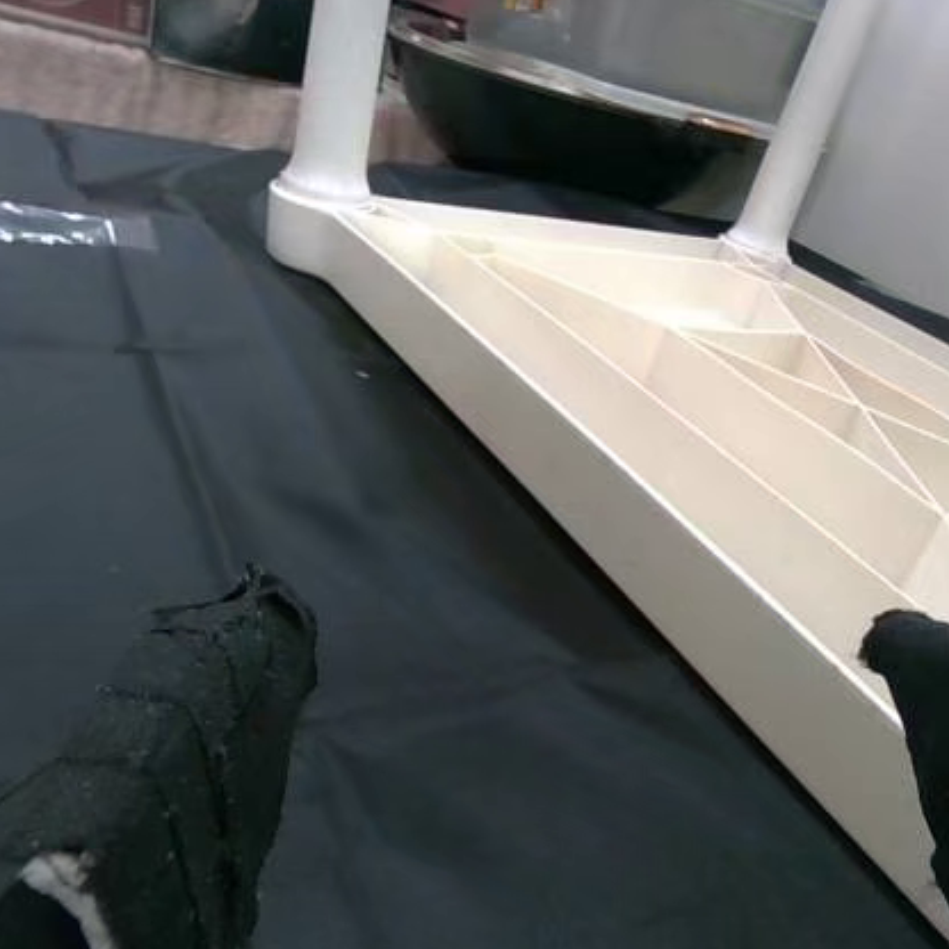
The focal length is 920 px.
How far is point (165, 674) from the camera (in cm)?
7.4
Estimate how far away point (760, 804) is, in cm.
22.7
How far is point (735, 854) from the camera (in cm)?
21.0
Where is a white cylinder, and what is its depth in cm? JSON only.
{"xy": [334, 85], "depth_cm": 44.8}
